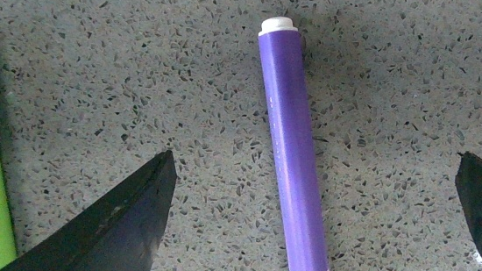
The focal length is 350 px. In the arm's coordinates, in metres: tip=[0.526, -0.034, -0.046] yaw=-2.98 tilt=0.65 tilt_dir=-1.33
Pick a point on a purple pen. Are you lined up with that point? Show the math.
Purple pen: at (279, 37)
Spot straight below the gripper: (307, 160)
Offset right in the image ~ -0.011 m
Offset up in the image ~ 0.044 m
Image right, in the arm's axes = (cos(yaw), sin(yaw)) = (cos(-2.98), sin(-2.98)) = (-0.987, -0.161)
Image up, in the arm's axes = (-sin(yaw), cos(yaw)) = (0.161, -0.987)
Move = offset right * image right + offset up * image up = -0.011 * (-0.987, -0.161) + 0.044 * (0.161, -0.987) = (0.018, -0.042) m
Target = tip + move = (0.526, -0.034) + (0.018, -0.042) = (0.544, -0.076) m
Distance to move = sqrt(0.018**2 + (-0.042)**2) = 0.046 m
Lined up (within 0.02 m)? 0.046 >= 0.02, so no
